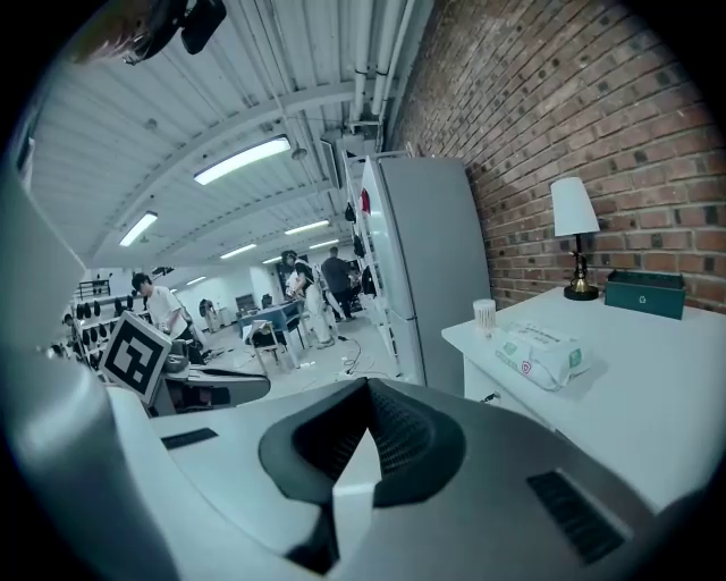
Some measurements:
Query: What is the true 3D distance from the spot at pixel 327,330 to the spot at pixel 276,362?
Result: approx 3.2 feet
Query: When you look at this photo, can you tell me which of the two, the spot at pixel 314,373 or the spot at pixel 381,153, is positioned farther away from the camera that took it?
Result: The spot at pixel 314,373 is deeper.
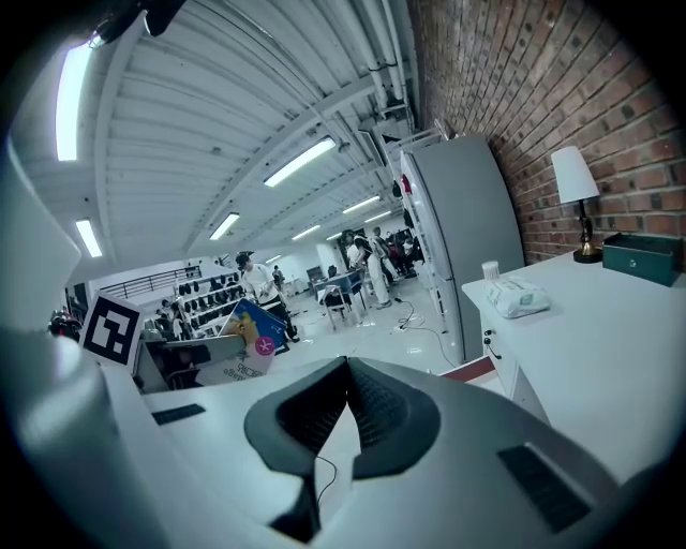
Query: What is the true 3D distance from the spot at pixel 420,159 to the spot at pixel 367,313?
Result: approx 8.7 feet
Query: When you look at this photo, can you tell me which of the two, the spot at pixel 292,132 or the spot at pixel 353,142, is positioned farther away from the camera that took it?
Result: The spot at pixel 353,142 is deeper.
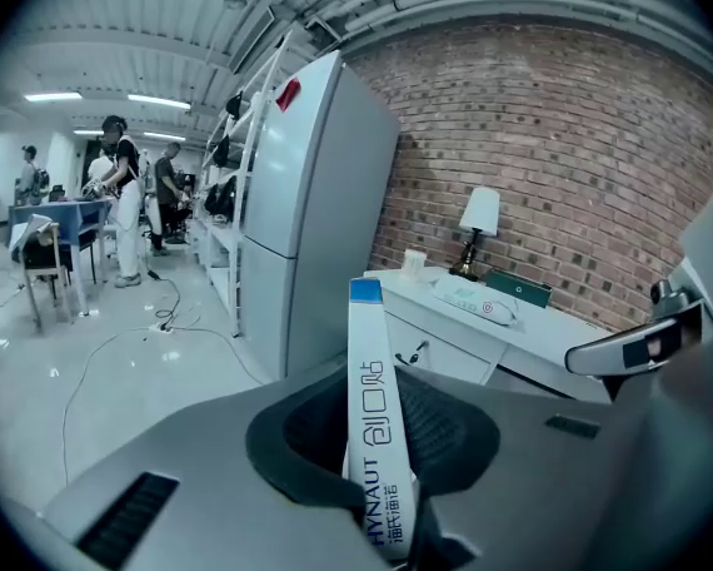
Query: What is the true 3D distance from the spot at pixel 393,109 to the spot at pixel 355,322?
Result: approx 5.0 feet
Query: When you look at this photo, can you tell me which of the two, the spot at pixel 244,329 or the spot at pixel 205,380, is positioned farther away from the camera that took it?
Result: The spot at pixel 244,329 is deeper.
